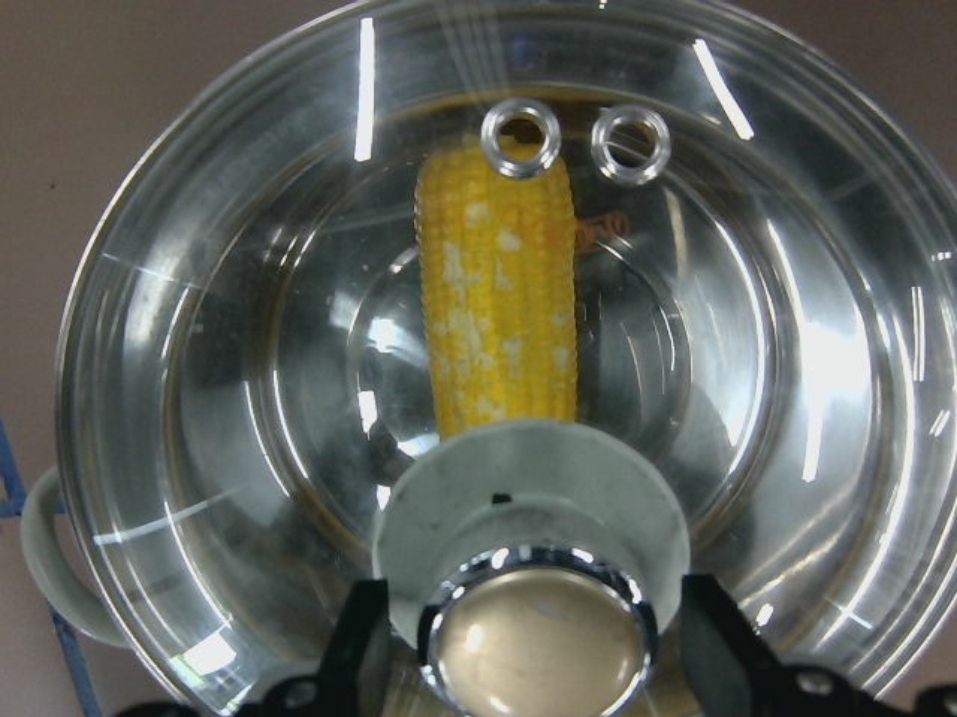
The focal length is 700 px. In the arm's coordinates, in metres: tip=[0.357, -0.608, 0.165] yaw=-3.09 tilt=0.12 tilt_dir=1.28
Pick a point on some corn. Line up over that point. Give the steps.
Corn: at (497, 235)
Going straight down, the gripper lands at: (532, 608)
Gap right in the picture ≈ -0.008 m
Gap up in the picture ≈ 0.082 m
Picture right, in the arm's axes = (cos(yaw), sin(yaw)) = (cos(-3.09), sin(-3.09)) = (-0.999, -0.052)
Picture up, in the arm's axes = (-sin(yaw), cos(yaw)) = (0.052, -0.999)
Move = gap right * picture right + gap up * picture up = -0.008 * (-0.999, -0.052) + 0.082 * (0.052, -0.999) = (0.012, -0.082) m
Target = tip + move = (0.357, -0.608) + (0.012, -0.082) = (0.369, -0.690) m
Distance to move = sqrt(0.012^2 + (-0.082)^2) = 0.083 m
Lined up before the move (within 0.02 m)? 0.083 >= 0.02, so no
